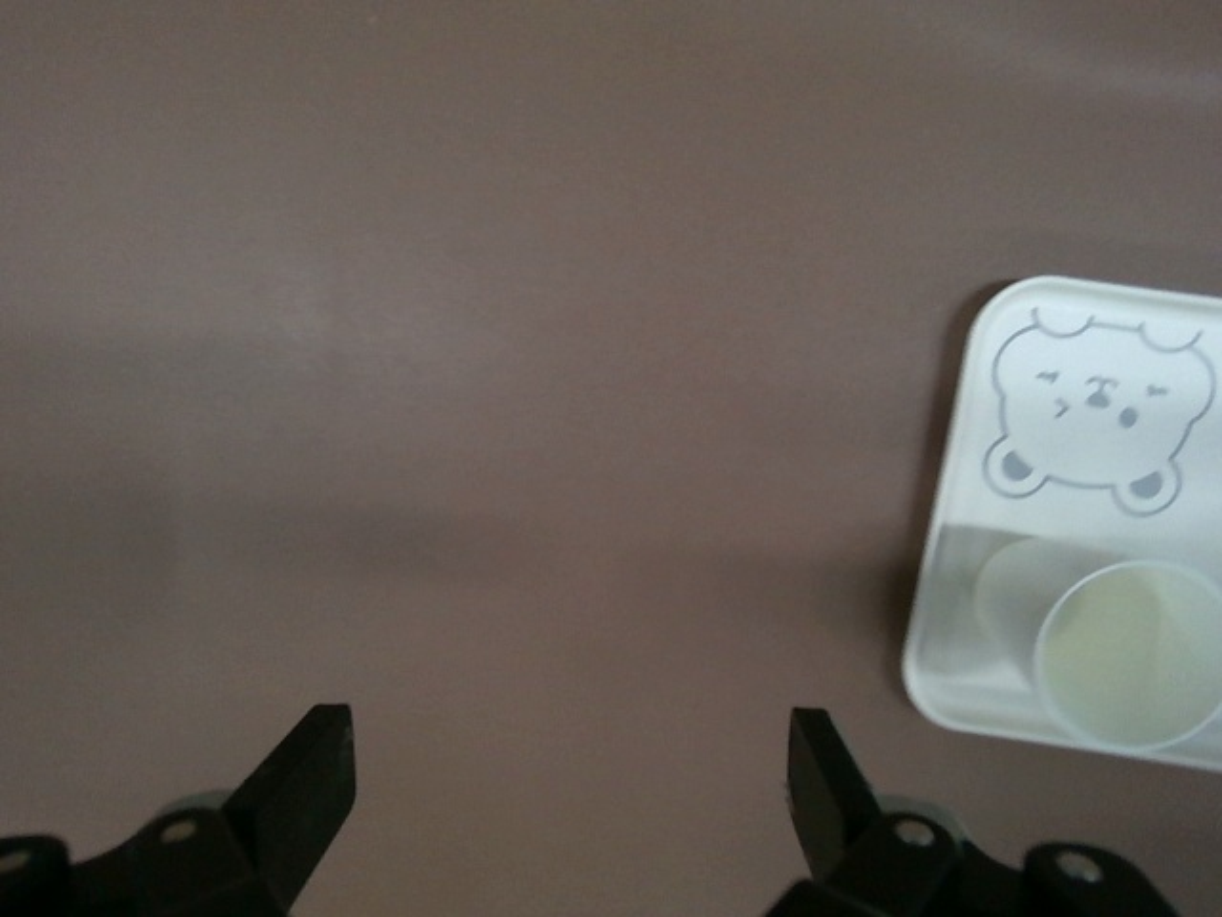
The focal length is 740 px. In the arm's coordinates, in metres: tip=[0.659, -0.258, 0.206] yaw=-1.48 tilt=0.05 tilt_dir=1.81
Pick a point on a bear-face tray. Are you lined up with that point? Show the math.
Bear-face tray: at (970, 570)
Where the gripper would land: (619, 549)
Offset right in the picture ≈ 0.173 m
Offset up in the picture ≈ -0.011 m
Picture right, in the arm's axes = (cos(yaw), sin(yaw)) = (cos(-1.48), sin(-1.48)) = (0.091, -0.996)
Picture up, in the arm's axes = (-sin(yaw), cos(yaw)) = (0.996, 0.091)
Move = offset right * picture right + offset up * picture up = 0.173 * (0.091, -0.996) + (-0.011) * (0.996, 0.091) = (0.005, -0.173) m
Goal = tip + move = (0.659, -0.258) + (0.005, -0.173) = (0.664, -0.431) m
Distance to move = sqrt(0.005^2 + (-0.173)^2) = 0.173 m
Lined up (within 0.02 m)? 0.173 >= 0.02, so no
